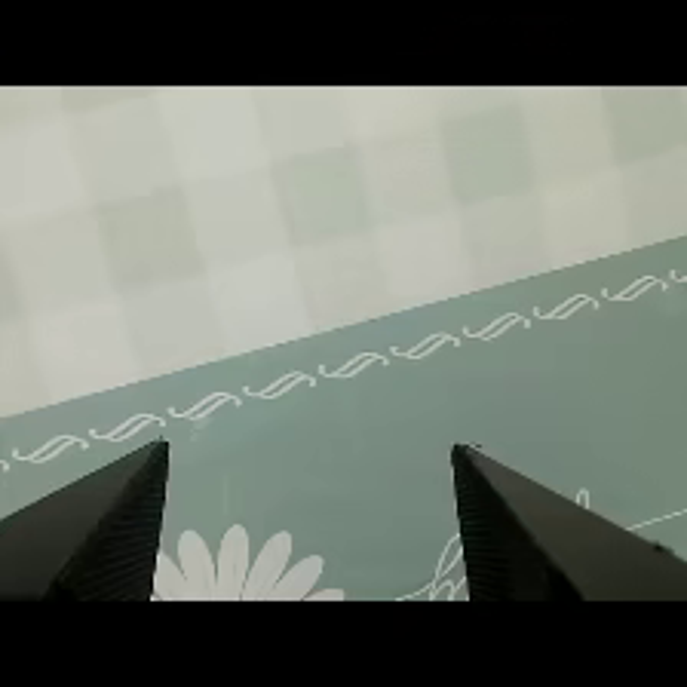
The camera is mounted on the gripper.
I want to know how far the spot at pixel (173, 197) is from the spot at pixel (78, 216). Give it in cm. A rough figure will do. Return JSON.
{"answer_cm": 4}
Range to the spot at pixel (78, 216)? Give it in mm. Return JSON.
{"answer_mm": 312}
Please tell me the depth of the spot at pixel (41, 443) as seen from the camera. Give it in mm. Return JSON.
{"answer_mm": 319}
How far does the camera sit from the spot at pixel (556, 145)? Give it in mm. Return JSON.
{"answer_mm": 334}
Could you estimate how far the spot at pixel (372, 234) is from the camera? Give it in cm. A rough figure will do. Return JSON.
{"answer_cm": 33}
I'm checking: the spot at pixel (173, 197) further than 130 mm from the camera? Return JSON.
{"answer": true}
